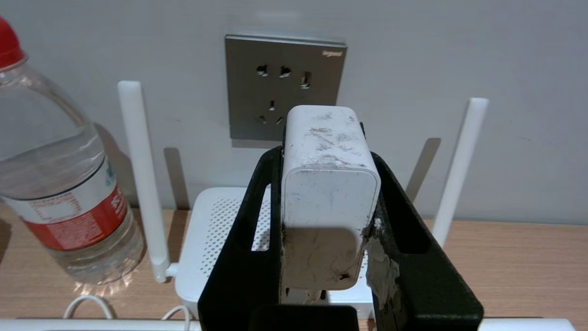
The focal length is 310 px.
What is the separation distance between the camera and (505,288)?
0.31 metres

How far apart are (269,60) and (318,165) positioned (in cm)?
15.3

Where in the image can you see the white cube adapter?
(328,186)

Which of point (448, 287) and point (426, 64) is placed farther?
point (426, 64)

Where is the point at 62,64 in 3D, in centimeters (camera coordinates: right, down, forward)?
(-17.7, -7.7, 23.6)

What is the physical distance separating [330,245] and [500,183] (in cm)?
30.6

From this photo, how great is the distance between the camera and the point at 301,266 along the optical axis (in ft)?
0.38

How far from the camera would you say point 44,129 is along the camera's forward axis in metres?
0.18

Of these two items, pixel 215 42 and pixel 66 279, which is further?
pixel 66 279

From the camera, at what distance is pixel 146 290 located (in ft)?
0.89

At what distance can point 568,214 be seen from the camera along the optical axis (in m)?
0.37

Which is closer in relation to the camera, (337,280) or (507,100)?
(337,280)

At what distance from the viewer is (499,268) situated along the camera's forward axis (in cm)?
32.4

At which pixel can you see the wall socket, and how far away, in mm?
(284, 87), 241 mm

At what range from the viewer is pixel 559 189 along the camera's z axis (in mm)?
341

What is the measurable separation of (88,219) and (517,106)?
35.6 cm

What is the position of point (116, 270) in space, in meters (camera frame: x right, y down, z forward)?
(-0.153, 0.091, 0.264)

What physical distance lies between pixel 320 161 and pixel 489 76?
8.82 inches

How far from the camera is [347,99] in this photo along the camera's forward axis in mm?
259

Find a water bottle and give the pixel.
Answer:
[51, 163]
